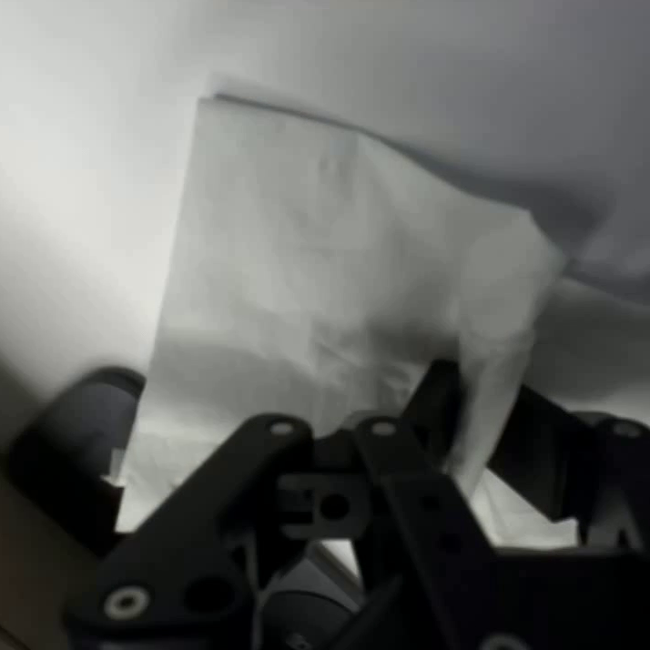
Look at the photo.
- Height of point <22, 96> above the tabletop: 0 centimetres
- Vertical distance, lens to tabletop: 15 centimetres
